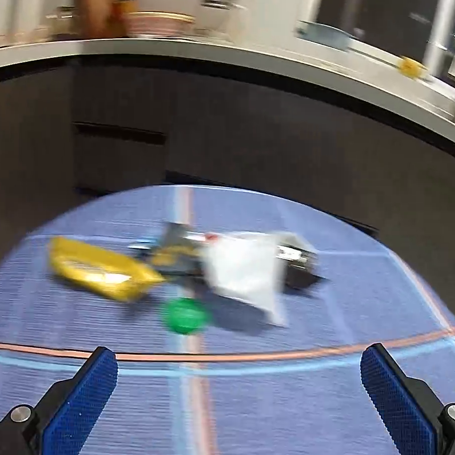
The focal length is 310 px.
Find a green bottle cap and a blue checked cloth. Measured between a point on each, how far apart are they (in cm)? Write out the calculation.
Green bottle cap: pixel (183, 314), depth ~ 25.9 cm
Blue checked cloth: pixel (299, 430), depth ~ 20.2 cm
Difference across the image ~ 12.3 cm
Depth difference = 25.9 - 20.2 = 5.7 cm
Straight-line distance = sqrt(difference across the image**2 + depth difference**2) = sqrt(12.3**2 + 5.7**2) = 13.6 cm
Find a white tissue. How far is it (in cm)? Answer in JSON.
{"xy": [244, 271], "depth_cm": 26.5}
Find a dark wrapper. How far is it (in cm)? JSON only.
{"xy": [299, 264], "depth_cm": 31.2}
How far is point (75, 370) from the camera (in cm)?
19.9
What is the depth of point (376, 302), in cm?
33.4
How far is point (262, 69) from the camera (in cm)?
65.3
